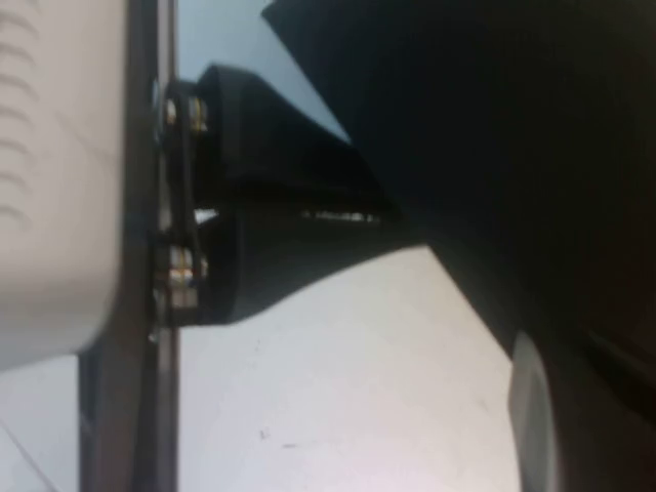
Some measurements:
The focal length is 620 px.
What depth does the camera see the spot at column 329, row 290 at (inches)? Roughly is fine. 9 inches
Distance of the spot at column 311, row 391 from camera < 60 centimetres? yep
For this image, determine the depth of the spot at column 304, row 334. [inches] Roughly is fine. 10 inches
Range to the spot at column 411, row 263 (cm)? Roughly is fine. 22 centimetres
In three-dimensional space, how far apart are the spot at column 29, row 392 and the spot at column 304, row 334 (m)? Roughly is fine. 0.18 metres
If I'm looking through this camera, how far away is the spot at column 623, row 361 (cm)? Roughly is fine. 10 centimetres
